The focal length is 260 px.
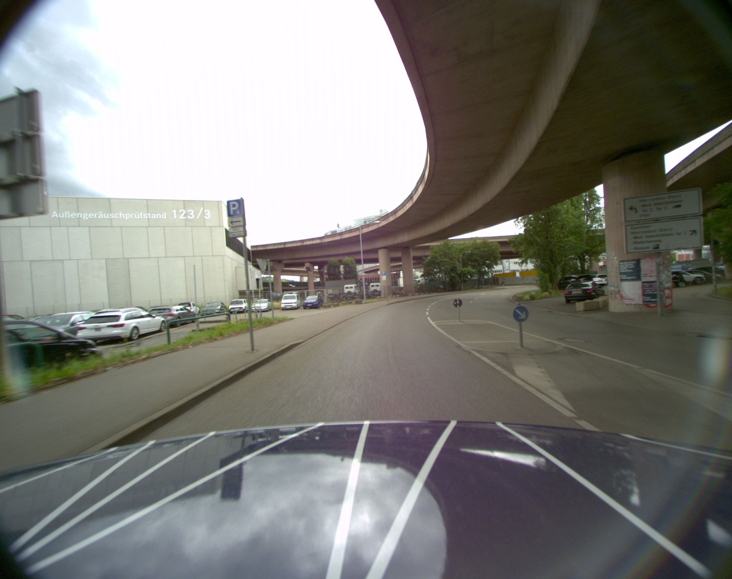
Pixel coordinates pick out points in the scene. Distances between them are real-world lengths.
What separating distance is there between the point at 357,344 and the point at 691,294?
25478 millimetres

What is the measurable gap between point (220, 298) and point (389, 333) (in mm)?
36622

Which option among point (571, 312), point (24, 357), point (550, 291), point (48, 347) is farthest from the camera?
point (550, 291)

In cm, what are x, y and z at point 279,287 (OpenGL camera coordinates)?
(-2326, 119, -6814)

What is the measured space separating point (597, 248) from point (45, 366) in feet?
218

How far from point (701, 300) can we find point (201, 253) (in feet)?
162

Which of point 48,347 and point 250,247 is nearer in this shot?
point 48,347

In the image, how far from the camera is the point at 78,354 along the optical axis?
604 centimetres

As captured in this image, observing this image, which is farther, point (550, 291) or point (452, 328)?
point (550, 291)

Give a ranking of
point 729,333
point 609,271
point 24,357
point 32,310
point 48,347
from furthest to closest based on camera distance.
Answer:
point 32,310, point 609,271, point 729,333, point 48,347, point 24,357

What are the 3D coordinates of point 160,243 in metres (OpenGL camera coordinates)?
(-29.36, 6.97, -36.53)

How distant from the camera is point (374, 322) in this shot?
1280 cm

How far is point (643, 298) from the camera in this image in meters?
11.1

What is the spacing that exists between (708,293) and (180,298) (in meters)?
54.3

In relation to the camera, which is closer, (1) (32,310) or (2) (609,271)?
(2) (609,271)

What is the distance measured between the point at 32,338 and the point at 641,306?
20.6 m

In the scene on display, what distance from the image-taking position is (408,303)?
27.0m

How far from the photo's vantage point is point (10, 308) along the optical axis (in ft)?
107

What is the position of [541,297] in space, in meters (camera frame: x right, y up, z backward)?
(16.73, -0.53, -24.68)

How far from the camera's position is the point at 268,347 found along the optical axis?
737 cm

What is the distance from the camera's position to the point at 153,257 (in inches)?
1429

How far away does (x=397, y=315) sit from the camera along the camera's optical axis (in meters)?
15.7

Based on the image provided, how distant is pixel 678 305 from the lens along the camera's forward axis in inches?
530
